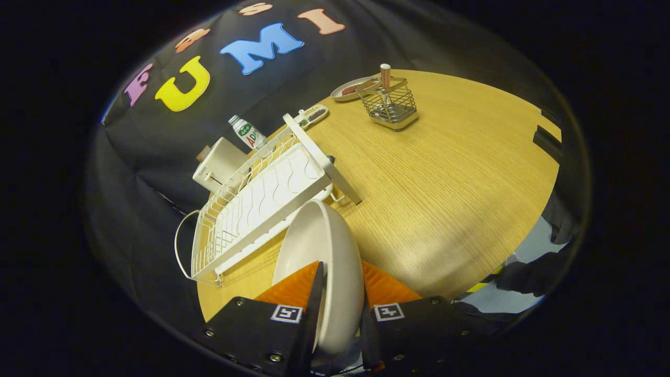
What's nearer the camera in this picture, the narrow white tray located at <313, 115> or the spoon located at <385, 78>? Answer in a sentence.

Of the spoon located at <385, 78> and the narrow white tray located at <313, 115>, the one nearer the lens is the spoon.

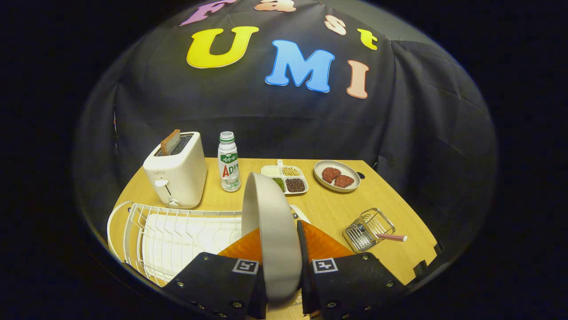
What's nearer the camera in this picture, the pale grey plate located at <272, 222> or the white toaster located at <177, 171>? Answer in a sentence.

Of the white toaster located at <177, 171> and the pale grey plate located at <272, 222>, the one nearer the lens is the pale grey plate.

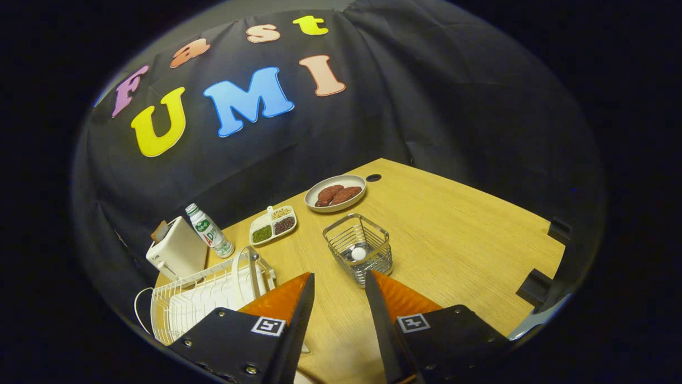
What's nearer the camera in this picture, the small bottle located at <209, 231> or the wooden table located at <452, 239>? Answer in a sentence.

Of the wooden table located at <452, 239> and the small bottle located at <209, 231>, the one nearer the lens is the wooden table.

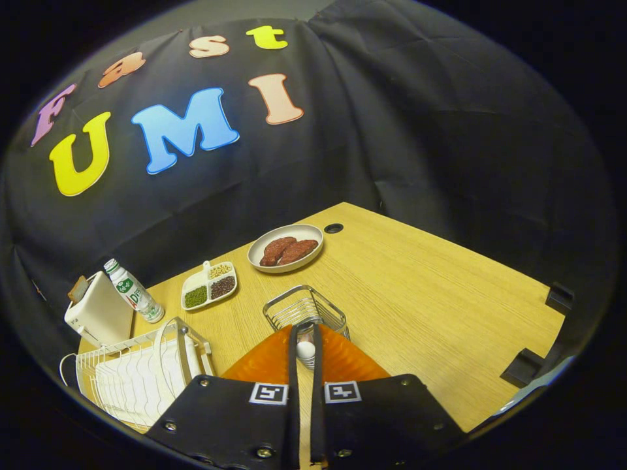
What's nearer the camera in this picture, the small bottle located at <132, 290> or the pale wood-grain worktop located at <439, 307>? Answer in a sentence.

Of the pale wood-grain worktop located at <439, 307> and the small bottle located at <132, 290>, the one nearer the lens is the pale wood-grain worktop.

